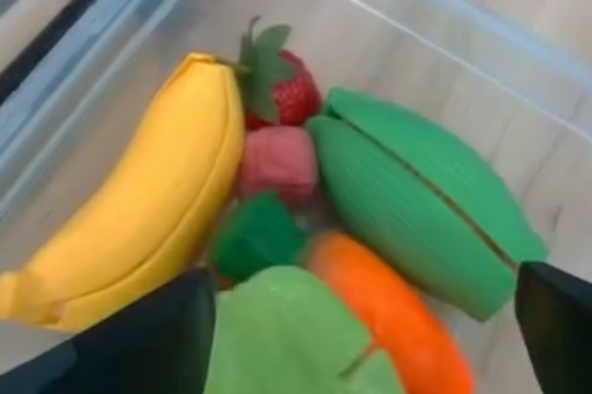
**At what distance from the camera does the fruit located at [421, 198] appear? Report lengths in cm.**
~17.5 cm.

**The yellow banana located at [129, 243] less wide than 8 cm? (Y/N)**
Y.

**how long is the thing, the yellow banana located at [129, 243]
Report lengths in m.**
~0.087 m.

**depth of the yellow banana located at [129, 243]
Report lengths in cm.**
~16.0 cm.

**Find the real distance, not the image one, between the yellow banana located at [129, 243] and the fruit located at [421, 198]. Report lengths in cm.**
~8.6 cm.

